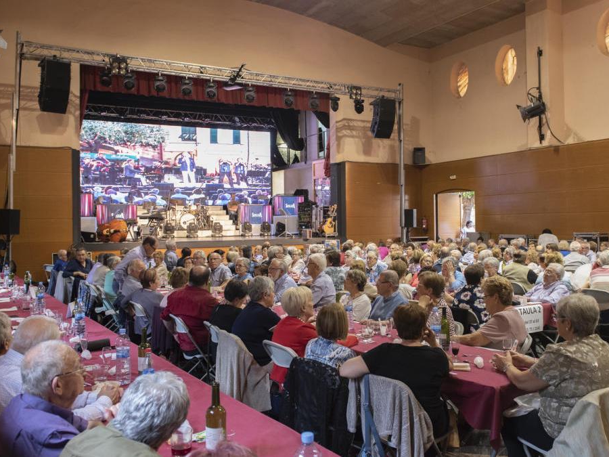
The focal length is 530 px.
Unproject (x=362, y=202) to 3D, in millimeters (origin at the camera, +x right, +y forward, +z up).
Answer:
(1864, 17011, 828)

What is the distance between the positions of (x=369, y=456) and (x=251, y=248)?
26.8 feet

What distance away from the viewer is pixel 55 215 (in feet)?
42.9

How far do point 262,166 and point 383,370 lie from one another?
60.7ft

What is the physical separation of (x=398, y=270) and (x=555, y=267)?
175 cm

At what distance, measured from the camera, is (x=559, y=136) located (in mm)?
14318

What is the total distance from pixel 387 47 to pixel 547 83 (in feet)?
18.2

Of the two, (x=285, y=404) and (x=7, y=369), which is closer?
(x=7, y=369)

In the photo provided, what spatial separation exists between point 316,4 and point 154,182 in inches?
311

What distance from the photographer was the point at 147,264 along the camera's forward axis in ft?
26.3

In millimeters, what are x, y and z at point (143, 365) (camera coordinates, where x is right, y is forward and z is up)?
(-926, 3047, -788)

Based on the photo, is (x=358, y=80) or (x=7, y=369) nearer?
(x=7, y=369)

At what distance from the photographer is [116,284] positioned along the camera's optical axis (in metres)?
7.20

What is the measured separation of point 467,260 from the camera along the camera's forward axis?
359 inches

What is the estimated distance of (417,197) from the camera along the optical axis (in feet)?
60.5

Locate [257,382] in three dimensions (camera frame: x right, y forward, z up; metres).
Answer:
(-0.33, 3.71, -1.08)

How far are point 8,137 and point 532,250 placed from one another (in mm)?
11858

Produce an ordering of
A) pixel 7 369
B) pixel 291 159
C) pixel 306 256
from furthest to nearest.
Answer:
pixel 291 159 → pixel 306 256 → pixel 7 369

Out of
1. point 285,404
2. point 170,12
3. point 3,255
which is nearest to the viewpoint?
point 285,404

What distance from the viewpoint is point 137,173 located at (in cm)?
1792

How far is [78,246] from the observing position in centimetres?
990

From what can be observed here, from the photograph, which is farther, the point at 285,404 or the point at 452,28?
the point at 452,28

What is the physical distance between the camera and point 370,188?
17182 millimetres
